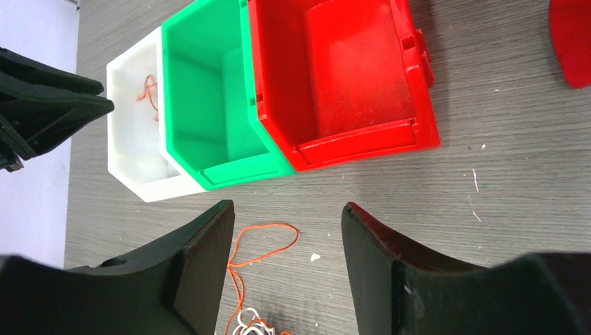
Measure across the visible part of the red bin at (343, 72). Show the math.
Real size: about 12.6 cm
Edges: (255, 87), (431, 69)
Apparent size = sqrt((431 - 255)^2 + (87 - 69)^2) = 177 px
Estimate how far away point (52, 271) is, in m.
0.04
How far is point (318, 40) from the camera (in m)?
0.30
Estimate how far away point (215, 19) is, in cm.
30.7
